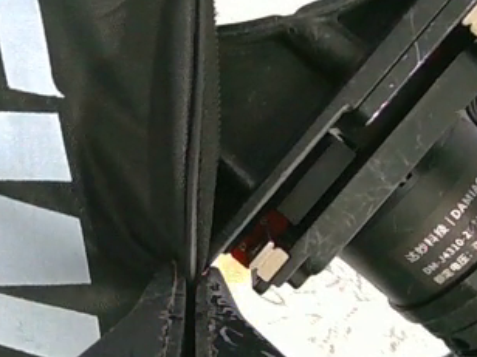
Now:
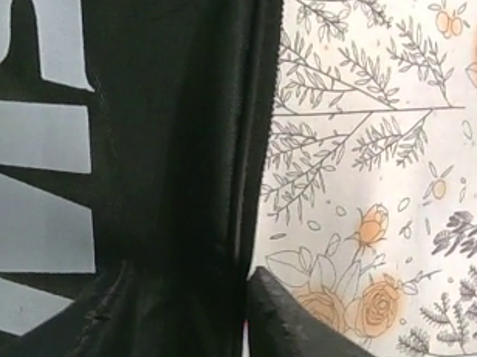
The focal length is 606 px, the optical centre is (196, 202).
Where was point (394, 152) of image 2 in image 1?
hidden
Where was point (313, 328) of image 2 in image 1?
on the gripper
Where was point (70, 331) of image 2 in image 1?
on the gripper
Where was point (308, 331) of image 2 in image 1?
on the gripper
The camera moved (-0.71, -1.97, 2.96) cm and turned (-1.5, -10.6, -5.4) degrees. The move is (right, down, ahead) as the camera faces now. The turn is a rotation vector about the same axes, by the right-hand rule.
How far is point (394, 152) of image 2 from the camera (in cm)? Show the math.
Same point in image 1: hidden, so can't triangulate
Depth by eye: about 26.6 cm
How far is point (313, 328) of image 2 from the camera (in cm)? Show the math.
Same point in image 1: it moves with the camera, so can't triangulate
Depth by eye: about 10.2 cm
